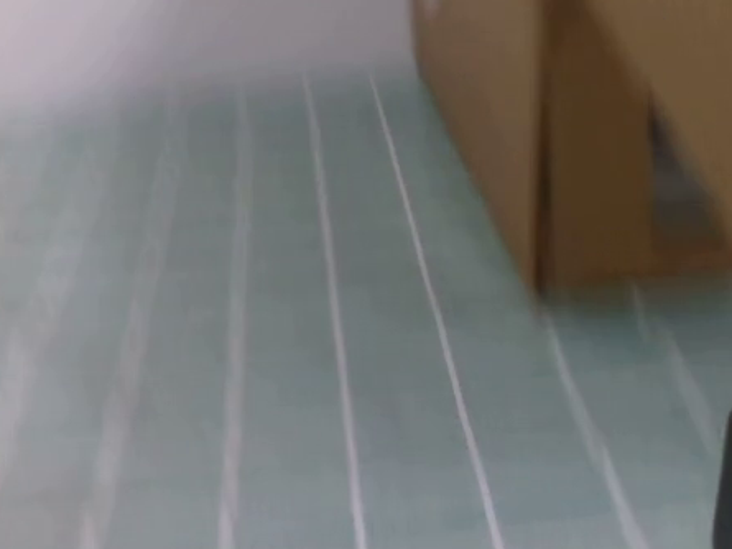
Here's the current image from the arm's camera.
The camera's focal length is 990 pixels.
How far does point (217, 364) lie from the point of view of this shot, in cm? 43.8 cm
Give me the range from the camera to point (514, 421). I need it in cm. 39.2 cm
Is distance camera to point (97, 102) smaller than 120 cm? yes
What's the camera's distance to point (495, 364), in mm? 425 mm
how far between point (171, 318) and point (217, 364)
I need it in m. 0.045 m
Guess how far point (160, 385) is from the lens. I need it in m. 0.427 m
